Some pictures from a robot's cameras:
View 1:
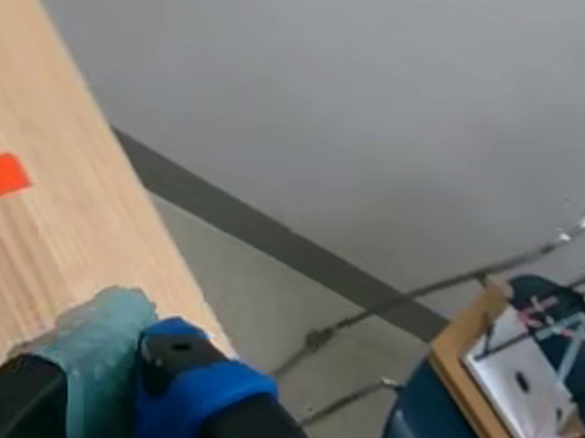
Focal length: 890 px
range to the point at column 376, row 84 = 4.1 feet
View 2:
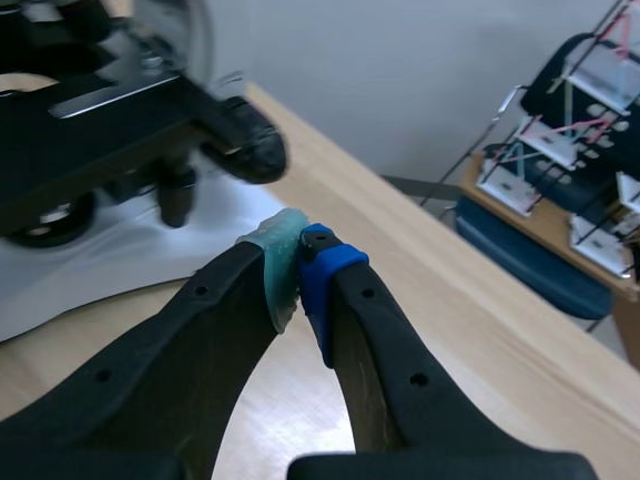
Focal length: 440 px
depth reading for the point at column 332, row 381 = 1.2 feet
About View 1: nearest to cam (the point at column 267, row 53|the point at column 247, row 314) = The point at column 267, row 53
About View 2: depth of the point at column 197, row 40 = 0.9 feet
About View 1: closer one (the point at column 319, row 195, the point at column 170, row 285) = The point at column 170, row 285
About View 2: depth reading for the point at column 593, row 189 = 3.8 feet
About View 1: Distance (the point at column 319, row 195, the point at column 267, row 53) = 0.9 feet
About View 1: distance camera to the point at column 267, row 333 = 4.9 feet
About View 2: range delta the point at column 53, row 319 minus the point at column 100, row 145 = 0.4 feet
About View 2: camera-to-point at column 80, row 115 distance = 0.7 feet
